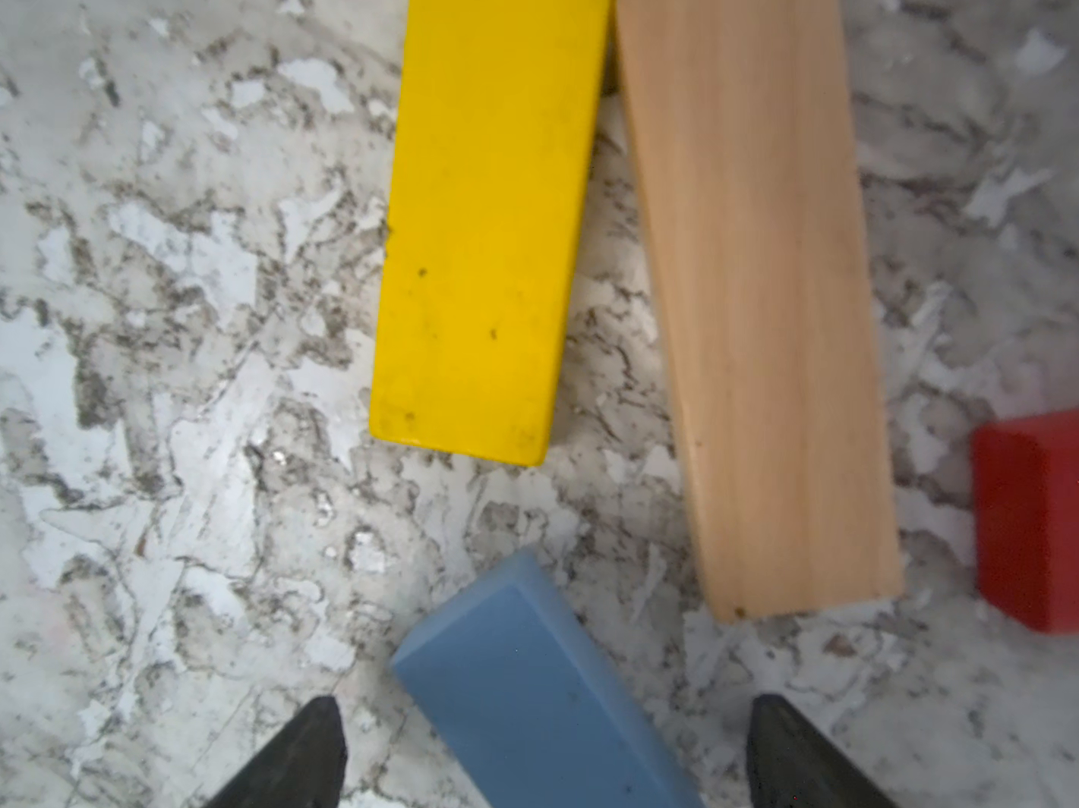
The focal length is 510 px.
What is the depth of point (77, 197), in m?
0.099
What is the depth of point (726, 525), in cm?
8.0
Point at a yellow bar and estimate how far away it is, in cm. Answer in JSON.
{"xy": [506, 52], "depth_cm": 7.5}
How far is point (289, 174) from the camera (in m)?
0.094
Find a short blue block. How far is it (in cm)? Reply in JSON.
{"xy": [500, 665], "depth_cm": 8.4}
